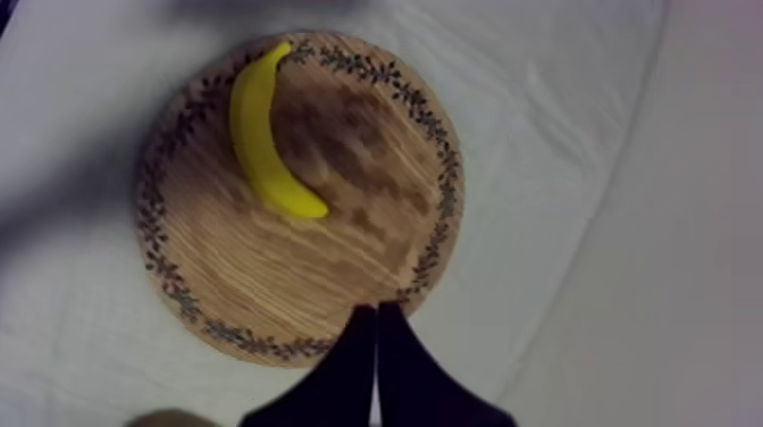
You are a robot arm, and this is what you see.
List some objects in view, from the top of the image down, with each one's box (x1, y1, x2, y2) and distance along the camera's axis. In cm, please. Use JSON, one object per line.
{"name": "round wooden board", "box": [136, 33, 463, 367], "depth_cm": 37.3}
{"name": "yellow banana", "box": [229, 42, 328, 218], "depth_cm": 29.8}

